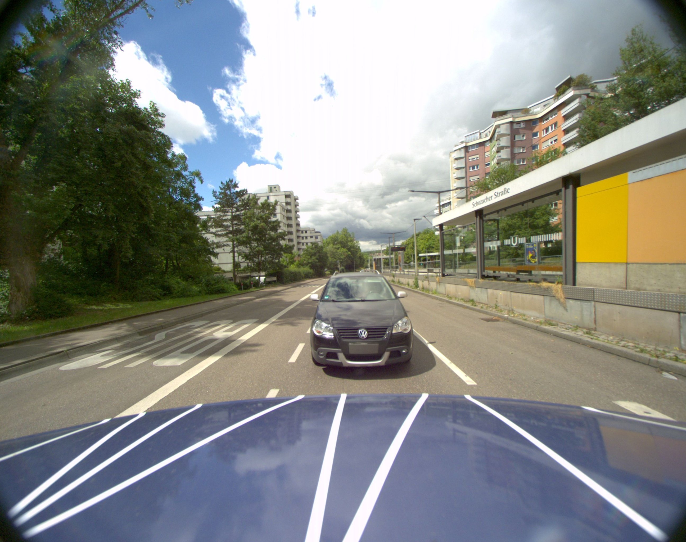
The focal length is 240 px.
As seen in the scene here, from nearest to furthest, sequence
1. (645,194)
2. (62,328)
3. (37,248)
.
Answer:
1. (645,194)
2. (62,328)
3. (37,248)

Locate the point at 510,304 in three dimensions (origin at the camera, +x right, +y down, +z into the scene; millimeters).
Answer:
(4954, 922, 7203)

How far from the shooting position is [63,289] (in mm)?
11876

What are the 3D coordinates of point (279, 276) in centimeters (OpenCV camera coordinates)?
(-753, 37, 2814)

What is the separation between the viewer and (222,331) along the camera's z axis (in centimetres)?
712

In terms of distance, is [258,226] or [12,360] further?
[258,226]

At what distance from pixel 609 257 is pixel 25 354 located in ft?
39.1

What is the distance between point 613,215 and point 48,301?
15.6 metres

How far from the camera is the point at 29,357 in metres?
4.91

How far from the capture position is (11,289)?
8.48m

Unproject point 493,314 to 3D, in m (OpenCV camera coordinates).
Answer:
(4.71, 1.27, 7.59)

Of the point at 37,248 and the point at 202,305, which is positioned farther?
the point at 202,305

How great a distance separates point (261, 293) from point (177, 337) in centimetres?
1208

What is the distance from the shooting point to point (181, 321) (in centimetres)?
820

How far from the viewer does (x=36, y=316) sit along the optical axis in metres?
7.89

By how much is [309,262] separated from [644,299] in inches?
1906

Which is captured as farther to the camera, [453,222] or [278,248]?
[278,248]

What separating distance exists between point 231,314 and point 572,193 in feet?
37.1

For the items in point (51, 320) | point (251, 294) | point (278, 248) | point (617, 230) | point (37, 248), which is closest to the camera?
point (617, 230)

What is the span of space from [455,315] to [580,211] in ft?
14.1

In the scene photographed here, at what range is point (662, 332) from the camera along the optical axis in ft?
12.2

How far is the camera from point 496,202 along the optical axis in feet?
24.4

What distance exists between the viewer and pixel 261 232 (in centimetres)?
2350
